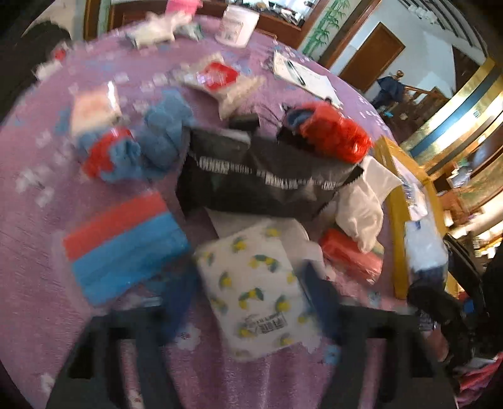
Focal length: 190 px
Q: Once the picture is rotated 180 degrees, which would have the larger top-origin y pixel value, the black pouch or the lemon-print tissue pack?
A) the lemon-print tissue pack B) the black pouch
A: B) the black pouch
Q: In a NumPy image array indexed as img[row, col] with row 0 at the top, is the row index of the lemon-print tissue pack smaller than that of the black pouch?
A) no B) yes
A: A) no
